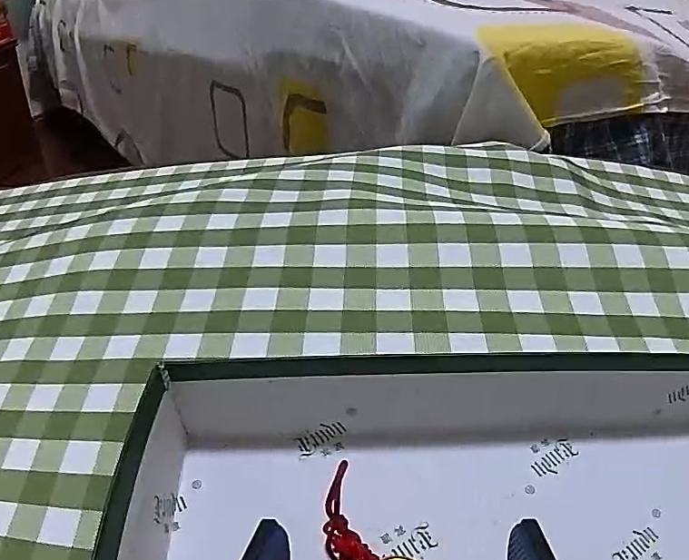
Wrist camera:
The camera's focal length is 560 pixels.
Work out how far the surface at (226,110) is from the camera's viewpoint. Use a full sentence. The surface at (226,110) has a depth from the camera of 28.2 inches.
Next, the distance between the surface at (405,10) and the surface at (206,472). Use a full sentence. A straight line from the surface at (405,10) to the surface at (206,472) would be 17.3 inches long.
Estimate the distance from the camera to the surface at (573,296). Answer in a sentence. The camera's distance to the surface at (573,296) comes out to 9.3 inches.
